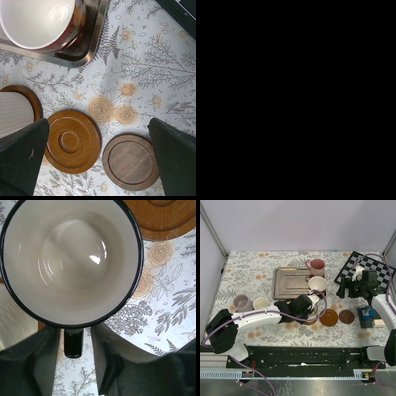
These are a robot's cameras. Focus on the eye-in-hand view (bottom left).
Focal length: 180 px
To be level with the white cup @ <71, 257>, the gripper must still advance 2.5 centimetres.
